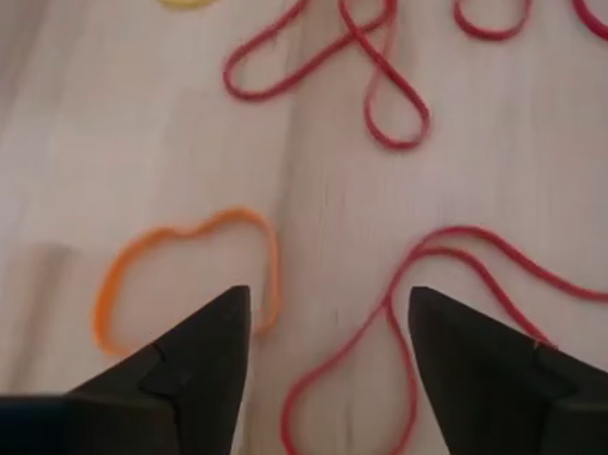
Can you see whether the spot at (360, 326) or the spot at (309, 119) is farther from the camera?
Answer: the spot at (309, 119)
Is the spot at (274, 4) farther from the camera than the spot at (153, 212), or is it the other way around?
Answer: the spot at (274, 4)
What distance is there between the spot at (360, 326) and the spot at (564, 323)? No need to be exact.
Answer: 6 centimeters
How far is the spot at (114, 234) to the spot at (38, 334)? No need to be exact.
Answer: 4 centimeters
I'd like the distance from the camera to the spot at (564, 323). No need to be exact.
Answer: 14 centimeters
